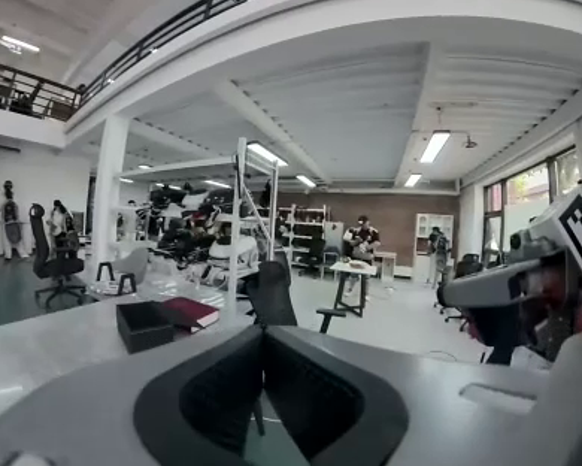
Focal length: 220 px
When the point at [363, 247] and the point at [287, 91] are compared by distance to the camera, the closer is the point at [287, 91].
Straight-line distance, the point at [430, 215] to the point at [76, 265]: 7.07 metres.
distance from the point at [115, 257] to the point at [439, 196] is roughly 6.87 metres
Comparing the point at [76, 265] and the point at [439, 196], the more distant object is the point at [439, 196].
